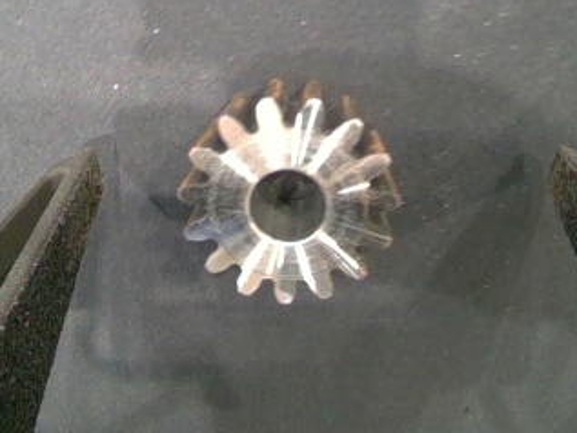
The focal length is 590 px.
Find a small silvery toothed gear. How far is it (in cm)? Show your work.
Pixel: (292, 193)
Edges: (229, 268), (358, 118)
Apparent span = sqrt((358 - 229)^2 + (268 - 118)^2) = 198 px
Physical span ≈ 3.9 cm
Distance = focal length * physical span / apparent span = 590 * 3.9 / 198 = 11.6 cm
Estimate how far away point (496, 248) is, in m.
0.14
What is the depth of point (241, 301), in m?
0.15
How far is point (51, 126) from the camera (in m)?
0.14
